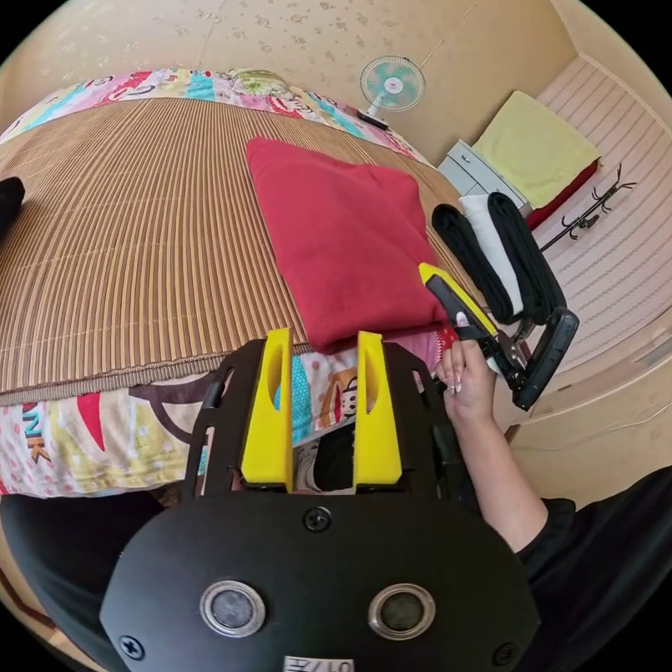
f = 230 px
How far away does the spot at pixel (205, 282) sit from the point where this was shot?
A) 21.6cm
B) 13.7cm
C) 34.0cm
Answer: A) 21.6cm
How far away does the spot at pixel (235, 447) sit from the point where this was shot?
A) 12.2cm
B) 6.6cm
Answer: B) 6.6cm
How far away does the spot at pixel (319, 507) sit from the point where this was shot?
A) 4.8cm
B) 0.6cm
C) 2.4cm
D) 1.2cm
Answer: A) 4.8cm
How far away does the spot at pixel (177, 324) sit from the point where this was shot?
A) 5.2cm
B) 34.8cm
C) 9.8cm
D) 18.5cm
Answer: D) 18.5cm
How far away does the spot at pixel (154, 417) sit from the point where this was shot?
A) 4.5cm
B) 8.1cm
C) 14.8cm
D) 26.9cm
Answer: C) 14.8cm
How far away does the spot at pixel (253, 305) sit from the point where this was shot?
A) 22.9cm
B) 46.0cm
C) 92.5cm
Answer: A) 22.9cm
